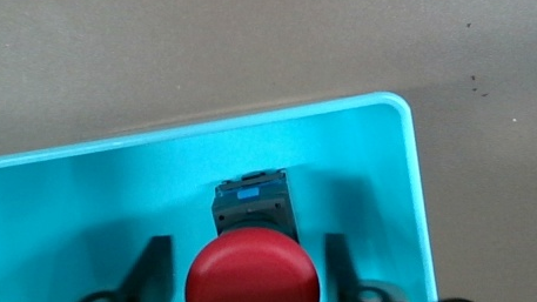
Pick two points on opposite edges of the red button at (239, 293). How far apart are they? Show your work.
Real span ≈ 3.7 cm
Opposite edges: (186, 293), (319, 293)
Apparent span = 319 − 186 = 133 px
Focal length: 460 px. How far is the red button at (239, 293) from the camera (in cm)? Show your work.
Depth = focal length × real span / apparent span = 460 × 3.7 / 133 = 12.8 cm
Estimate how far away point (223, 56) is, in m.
0.197
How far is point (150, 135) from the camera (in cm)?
13.1
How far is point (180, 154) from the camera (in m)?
0.198
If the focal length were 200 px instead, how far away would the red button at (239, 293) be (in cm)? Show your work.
Depth = focal length × real span / apparent span = 200 × 3.7 / 133 = 5.6 cm
